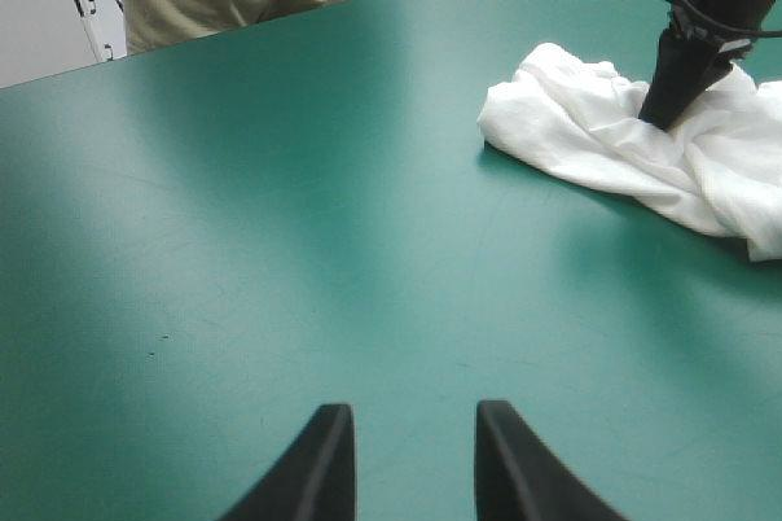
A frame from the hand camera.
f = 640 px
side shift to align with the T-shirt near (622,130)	right by 15.9 cm
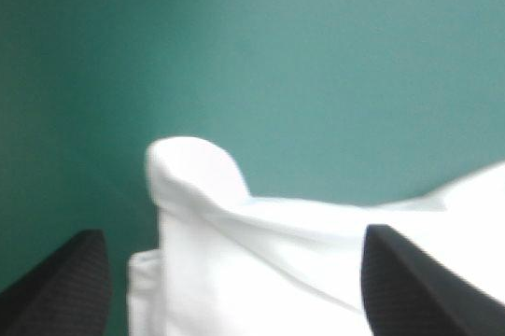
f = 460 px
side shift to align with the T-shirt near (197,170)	left by 1.9 cm
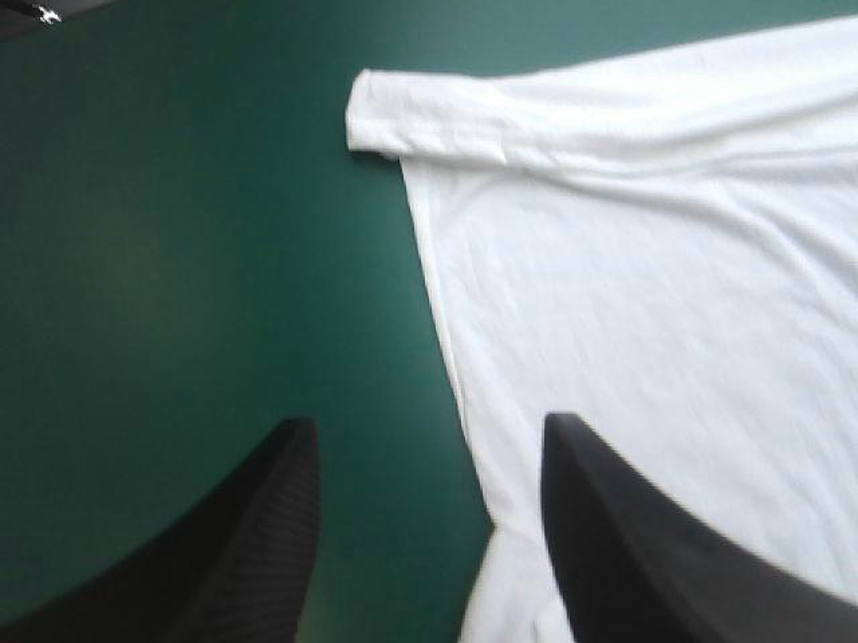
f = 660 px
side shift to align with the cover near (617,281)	right by 11.3 cm
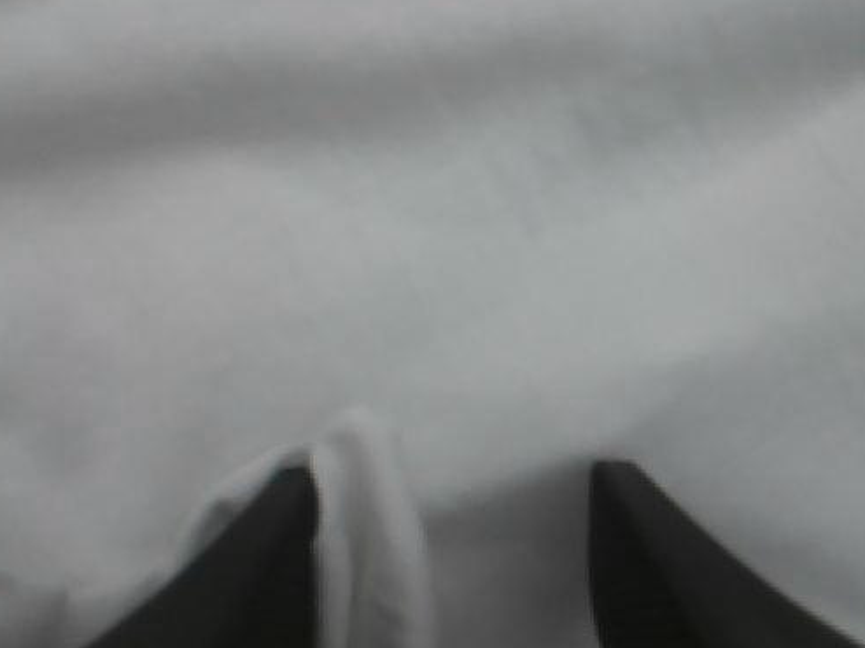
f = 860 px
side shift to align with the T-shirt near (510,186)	right by 0.8 cm
